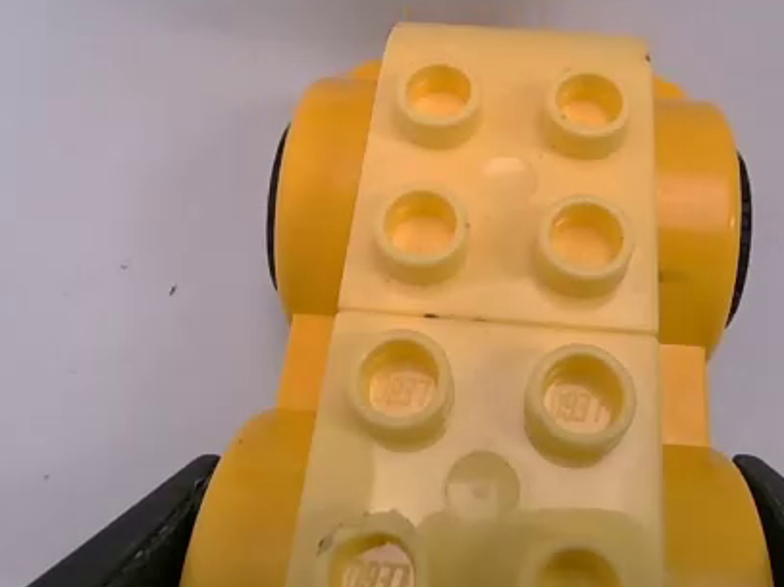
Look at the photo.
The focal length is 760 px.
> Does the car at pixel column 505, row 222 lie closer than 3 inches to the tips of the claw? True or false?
True.
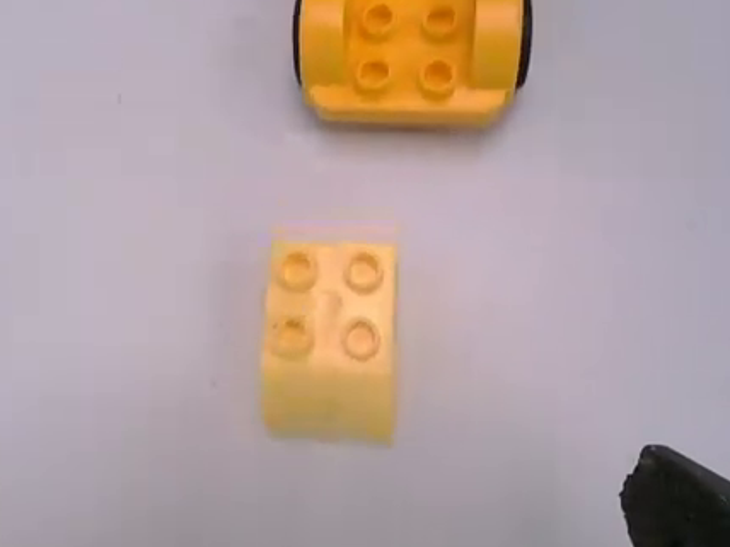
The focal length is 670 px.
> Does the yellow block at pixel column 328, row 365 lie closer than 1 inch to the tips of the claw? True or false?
False.
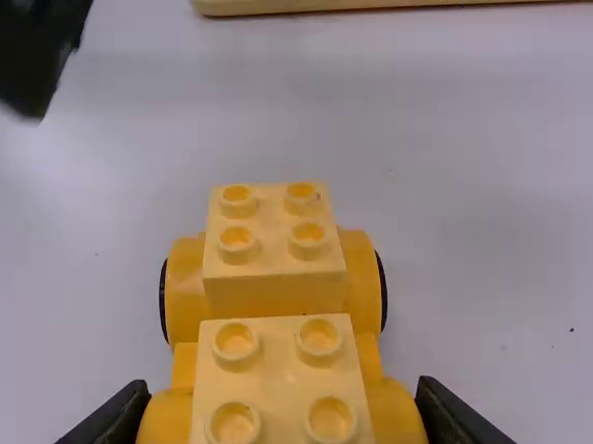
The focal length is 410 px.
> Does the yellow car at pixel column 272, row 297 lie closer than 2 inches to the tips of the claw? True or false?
True.
